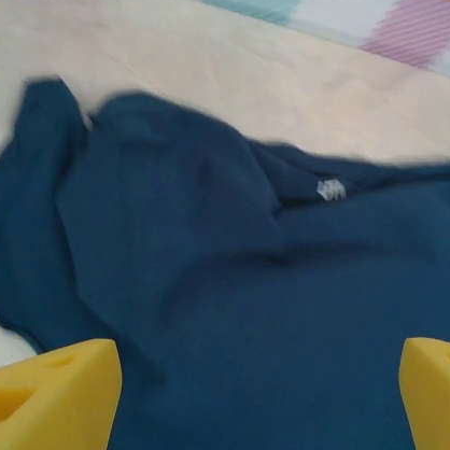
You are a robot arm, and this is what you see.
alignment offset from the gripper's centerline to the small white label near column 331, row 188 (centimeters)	6.1 to the right / 7.1 down
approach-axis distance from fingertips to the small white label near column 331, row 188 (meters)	0.250
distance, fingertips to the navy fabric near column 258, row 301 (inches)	7.7
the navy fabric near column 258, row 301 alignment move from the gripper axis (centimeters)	0.1 to the right / 11.4 down
